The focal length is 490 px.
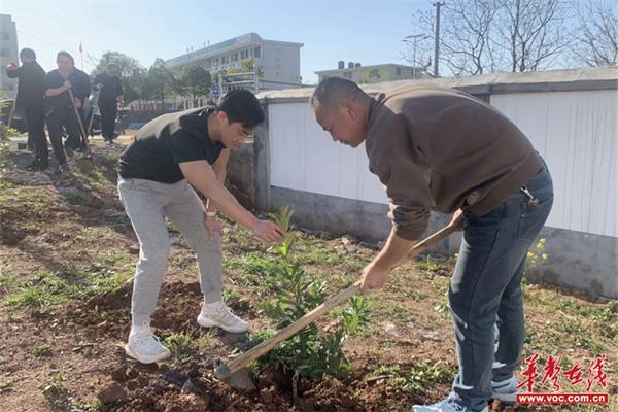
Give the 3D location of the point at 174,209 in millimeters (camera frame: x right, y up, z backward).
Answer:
(-869, -23, -3197)

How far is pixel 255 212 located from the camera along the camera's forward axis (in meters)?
8.31

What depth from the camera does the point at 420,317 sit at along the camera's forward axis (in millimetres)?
4090

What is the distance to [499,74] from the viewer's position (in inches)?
210

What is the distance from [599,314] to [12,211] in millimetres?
6413

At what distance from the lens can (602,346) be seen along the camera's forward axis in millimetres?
3697

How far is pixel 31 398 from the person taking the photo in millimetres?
2674

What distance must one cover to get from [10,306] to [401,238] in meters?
3.21

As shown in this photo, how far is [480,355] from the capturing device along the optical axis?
2.29 meters

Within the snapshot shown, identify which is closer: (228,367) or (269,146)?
(228,367)

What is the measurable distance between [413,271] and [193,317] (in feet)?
9.06

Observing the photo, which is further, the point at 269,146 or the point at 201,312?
the point at 269,146

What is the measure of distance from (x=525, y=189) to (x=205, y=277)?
6.98ft

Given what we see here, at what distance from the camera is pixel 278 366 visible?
2.84 meters

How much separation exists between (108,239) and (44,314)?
2.10 m

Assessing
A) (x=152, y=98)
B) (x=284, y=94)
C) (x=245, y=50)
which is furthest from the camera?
(x=245, y=50)

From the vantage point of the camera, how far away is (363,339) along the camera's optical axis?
3.54m

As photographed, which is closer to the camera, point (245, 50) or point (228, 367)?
point (228, 367)

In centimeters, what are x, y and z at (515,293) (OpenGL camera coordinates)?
(104, -44, -250)

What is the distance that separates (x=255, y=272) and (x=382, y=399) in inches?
98.1

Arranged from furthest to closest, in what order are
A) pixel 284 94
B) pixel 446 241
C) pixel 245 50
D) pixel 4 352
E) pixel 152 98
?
pixel 245 50 → pixel 152 98 → pixel 284 94 → pixel 446 241 → pixel 4 352

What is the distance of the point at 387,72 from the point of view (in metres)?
54.8

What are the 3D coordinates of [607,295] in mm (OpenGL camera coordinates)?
(2894, -865, -4801)
